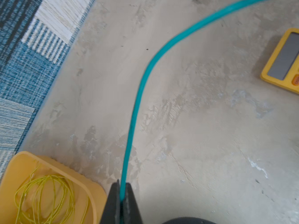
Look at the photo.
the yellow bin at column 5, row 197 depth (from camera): 0.29 metres
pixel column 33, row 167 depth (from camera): 0.33 metres
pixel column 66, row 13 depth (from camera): 0.39 metres
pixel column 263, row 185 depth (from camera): 0.25 metres
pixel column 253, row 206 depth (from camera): 0.24 metres
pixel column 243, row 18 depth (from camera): 0.31 metres
